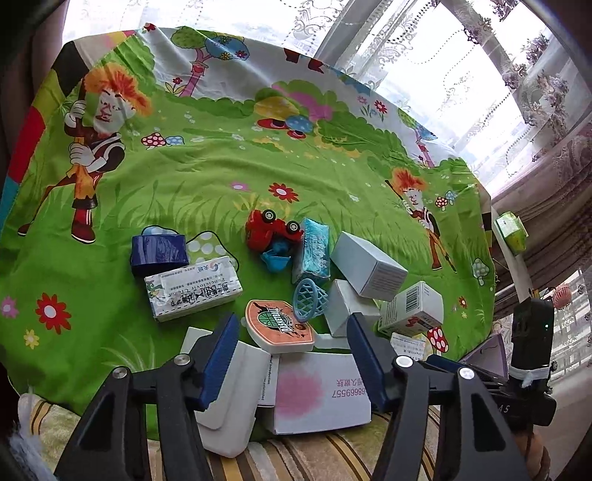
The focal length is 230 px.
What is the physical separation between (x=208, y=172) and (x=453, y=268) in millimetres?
492

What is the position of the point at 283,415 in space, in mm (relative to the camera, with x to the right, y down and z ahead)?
(-5, 111, 131)

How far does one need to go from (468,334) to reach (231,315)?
431 mm

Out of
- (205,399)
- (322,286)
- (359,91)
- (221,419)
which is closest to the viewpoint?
(205,399)

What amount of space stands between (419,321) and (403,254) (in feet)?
0.51

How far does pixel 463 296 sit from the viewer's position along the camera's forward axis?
367 millimetres

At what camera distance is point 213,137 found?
291 mm

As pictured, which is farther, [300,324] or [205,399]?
[300,324]

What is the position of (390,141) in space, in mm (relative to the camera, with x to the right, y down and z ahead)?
(244, -283, 474)

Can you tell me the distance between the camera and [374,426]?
0.499ft

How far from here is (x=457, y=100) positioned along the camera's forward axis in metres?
0.44

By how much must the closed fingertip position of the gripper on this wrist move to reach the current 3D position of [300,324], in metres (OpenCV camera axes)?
(0.007, 0.018, 0.042)

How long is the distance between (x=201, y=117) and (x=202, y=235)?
0.741 ft

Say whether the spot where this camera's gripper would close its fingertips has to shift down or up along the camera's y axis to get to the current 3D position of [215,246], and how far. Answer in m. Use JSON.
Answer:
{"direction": "up", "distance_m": 0.043}

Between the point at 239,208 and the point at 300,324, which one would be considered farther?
the point at 239,208

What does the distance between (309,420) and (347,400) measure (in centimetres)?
3.6

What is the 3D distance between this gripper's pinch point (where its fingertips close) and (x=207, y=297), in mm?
68

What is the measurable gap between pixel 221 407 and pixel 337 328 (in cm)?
11.8

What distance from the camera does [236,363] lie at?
12.7 cm

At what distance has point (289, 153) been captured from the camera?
1.125 ft

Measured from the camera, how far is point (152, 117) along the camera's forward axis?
0.24m

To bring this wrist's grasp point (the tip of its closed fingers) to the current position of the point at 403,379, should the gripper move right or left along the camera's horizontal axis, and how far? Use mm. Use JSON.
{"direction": "right", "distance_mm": 40}

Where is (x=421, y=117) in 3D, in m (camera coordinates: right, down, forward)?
(0.394, -0.421, 0.515)

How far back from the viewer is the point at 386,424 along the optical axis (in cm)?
15.4

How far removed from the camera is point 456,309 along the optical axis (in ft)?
1.10

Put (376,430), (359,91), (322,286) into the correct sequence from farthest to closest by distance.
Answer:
(359,91), (322,286), (376,430)
